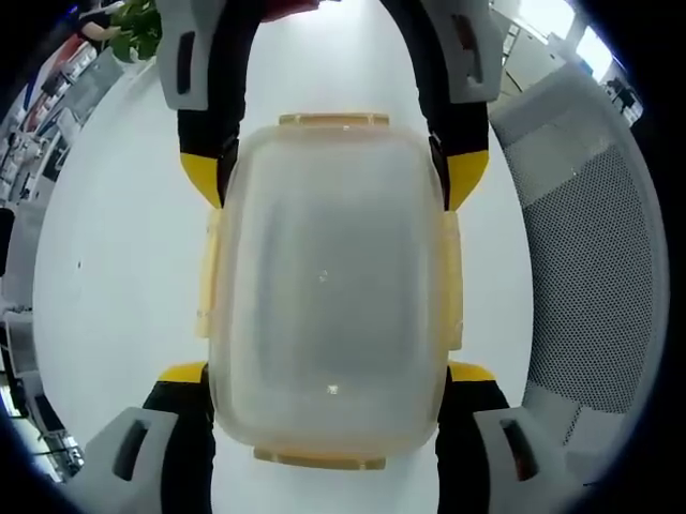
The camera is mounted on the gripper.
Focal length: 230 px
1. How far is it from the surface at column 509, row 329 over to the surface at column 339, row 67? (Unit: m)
0.348
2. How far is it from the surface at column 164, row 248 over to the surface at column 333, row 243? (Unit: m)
0.170
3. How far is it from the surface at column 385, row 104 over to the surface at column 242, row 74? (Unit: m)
0.186
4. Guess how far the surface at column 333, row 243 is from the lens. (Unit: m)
0.143
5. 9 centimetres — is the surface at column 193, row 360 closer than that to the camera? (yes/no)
No
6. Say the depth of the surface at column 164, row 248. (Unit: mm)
176
